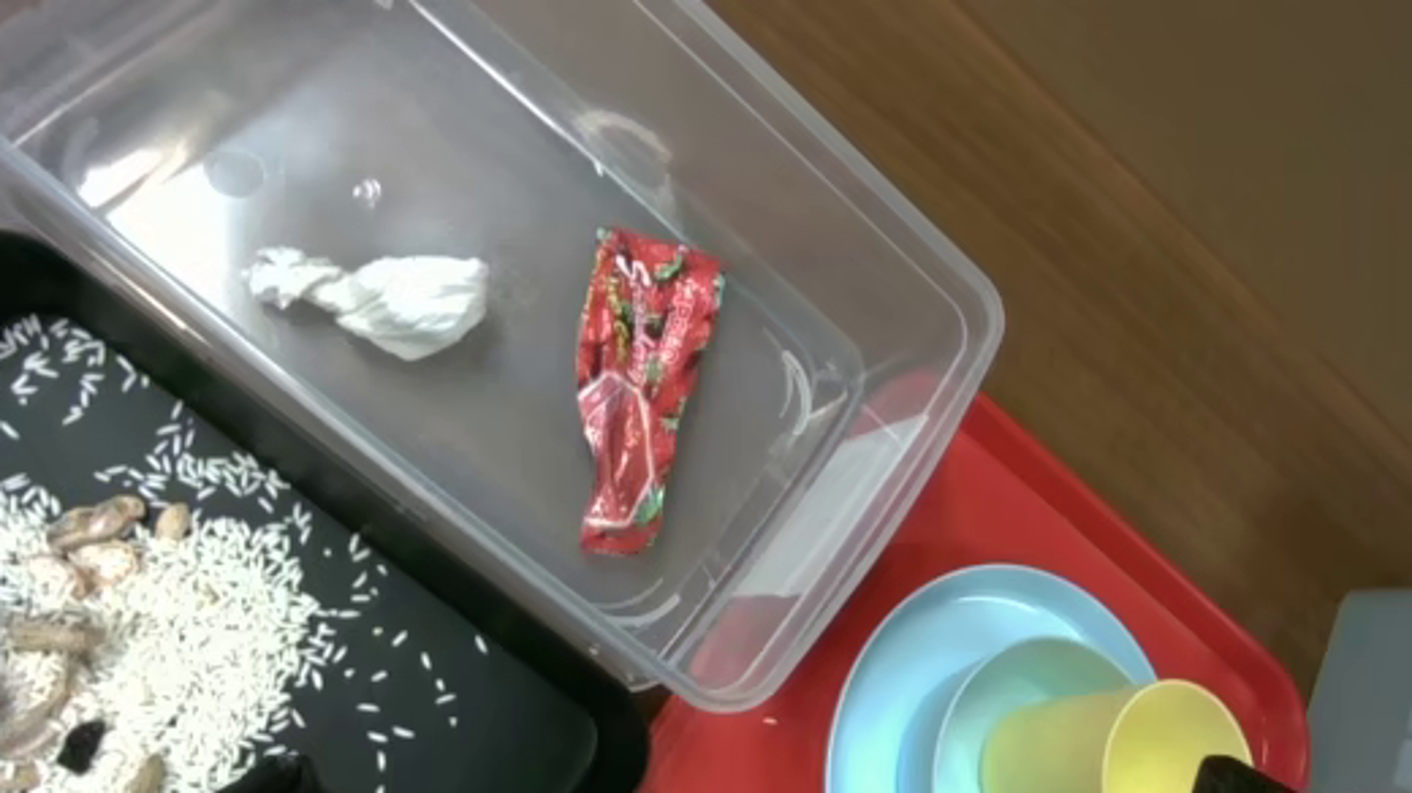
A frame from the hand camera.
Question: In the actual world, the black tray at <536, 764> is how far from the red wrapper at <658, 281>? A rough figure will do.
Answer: 194mm.

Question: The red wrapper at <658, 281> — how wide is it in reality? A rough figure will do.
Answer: 41mm.

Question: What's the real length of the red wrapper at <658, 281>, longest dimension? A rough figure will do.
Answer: 132mm.

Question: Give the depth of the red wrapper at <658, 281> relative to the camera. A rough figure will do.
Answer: 362mm.

